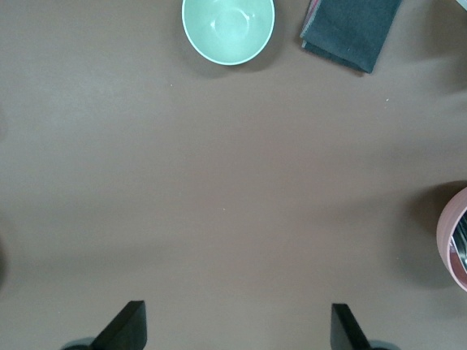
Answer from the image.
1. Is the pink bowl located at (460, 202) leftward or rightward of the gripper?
That's right.
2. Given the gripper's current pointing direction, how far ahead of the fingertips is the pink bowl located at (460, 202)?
Roughly 306 millimeters ahead of the tips.
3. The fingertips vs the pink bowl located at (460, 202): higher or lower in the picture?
In the picture, the fingertips appear lower than the pink bowl located at (460, 202).
